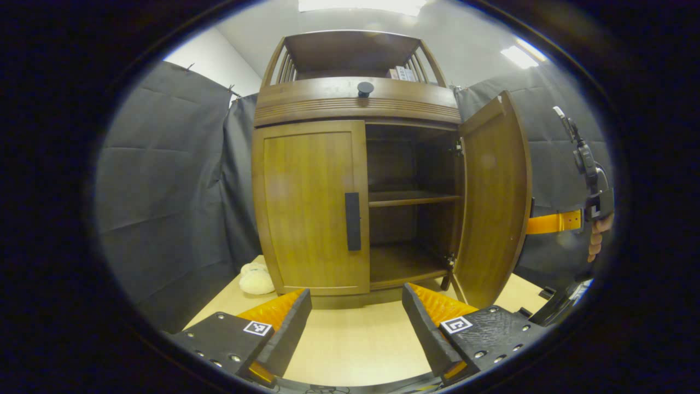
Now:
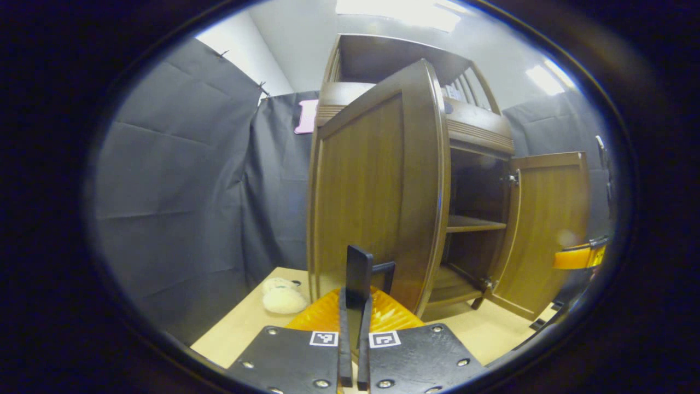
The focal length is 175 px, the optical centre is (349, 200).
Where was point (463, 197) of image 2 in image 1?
[422, 172]
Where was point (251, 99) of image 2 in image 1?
[221, 103]
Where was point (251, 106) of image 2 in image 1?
[222, 110]
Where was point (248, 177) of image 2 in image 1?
[225, 175]
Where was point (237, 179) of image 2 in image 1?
[216, 179]
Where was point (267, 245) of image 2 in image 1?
[249, 235]
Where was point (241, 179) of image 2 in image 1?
[220, 178]
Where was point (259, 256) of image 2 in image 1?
[243, 247]
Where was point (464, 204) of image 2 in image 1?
[424, 179]
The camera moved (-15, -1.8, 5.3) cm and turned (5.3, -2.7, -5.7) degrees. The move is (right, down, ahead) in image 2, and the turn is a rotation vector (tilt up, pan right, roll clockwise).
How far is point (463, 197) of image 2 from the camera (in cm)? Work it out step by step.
Same point in image 1: (422, 172)
Lens distortion: too large to triangulate
Depth ~ 68.0 cm
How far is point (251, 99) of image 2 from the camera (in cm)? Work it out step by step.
Same point in image 1: (221, 103)
Lens distortion: too large to triangulate
Depth ~ 112.5 cm
